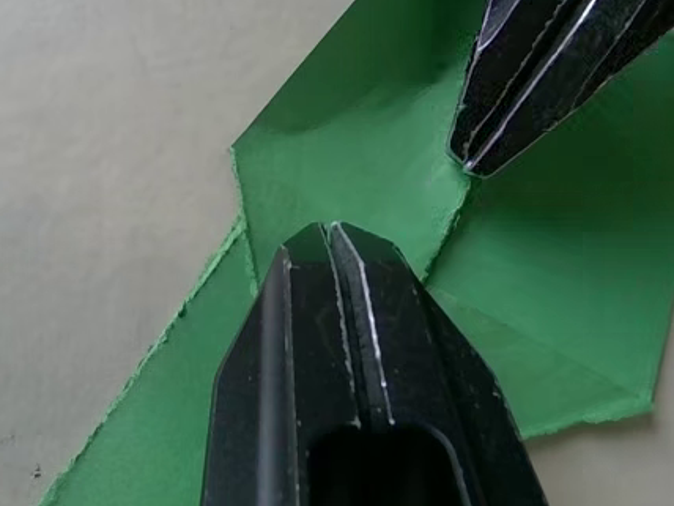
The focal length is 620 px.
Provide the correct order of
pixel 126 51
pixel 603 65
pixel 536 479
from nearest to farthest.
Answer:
1. pixel 536 479
2. pixel 603 65
3. pixel 126 51

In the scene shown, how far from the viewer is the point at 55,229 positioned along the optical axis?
0.330ft

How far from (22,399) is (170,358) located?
2.2 cm

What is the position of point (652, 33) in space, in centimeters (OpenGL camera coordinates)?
(4.7, 3.3, -9.4)

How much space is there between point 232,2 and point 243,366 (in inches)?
3.53

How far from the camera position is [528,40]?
0.102 metres

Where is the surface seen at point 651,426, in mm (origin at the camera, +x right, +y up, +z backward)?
(47, -26, -100)

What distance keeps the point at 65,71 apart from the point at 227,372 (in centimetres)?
7.9

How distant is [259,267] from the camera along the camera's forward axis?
10.3 cm

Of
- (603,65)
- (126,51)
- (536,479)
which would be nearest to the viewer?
(536,479)

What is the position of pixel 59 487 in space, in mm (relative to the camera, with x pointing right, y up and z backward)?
(-39, -33, -86)

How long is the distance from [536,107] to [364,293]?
1.99 inches

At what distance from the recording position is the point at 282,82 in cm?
11.8

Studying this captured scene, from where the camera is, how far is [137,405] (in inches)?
3.56

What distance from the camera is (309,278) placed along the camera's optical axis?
7.7 centimetres

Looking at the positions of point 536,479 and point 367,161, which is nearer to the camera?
point 536,479

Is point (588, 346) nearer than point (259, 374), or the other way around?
point (259, 374)

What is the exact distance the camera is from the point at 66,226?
101mm

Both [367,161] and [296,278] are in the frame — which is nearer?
[296,278]

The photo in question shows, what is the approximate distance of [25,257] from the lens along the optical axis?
0.098 metres

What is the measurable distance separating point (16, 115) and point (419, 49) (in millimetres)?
78

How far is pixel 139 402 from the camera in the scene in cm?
9.1

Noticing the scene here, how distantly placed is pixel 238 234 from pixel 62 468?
44 millimetres
